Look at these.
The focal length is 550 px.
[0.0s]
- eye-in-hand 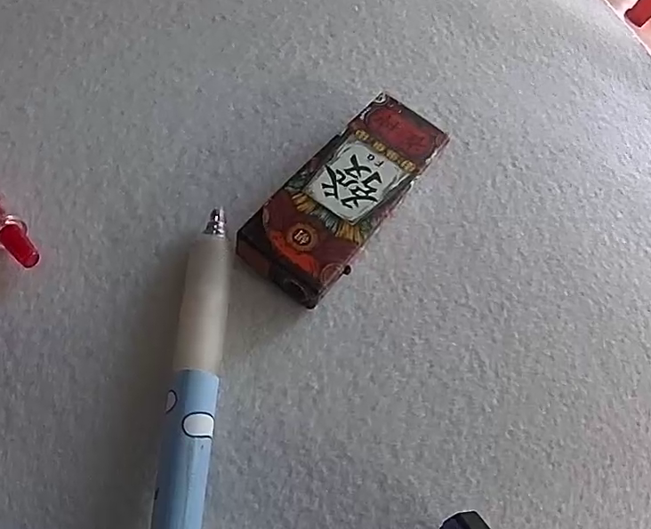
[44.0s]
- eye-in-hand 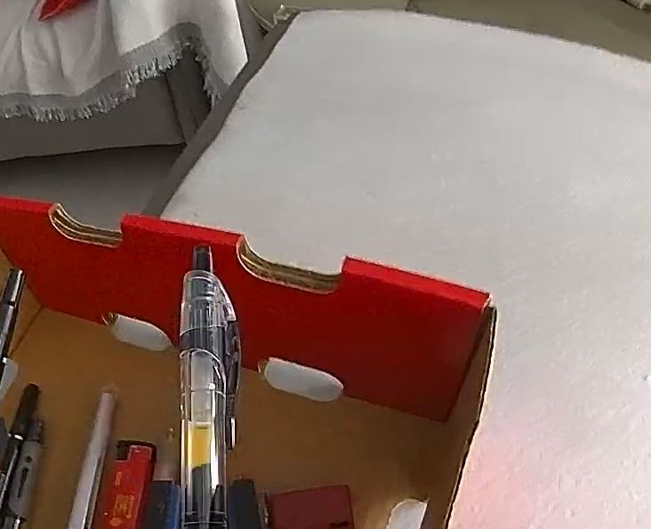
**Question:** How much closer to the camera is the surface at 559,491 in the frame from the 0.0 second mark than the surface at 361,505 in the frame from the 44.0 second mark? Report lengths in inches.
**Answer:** 3.7

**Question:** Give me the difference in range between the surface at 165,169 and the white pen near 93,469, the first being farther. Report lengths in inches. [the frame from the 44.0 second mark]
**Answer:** 34.1

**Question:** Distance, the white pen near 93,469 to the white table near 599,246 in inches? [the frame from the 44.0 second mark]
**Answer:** 11.9

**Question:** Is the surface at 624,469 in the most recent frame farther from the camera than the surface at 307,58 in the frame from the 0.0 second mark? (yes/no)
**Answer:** Yes

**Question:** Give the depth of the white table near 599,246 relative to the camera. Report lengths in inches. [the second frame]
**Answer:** 11.9

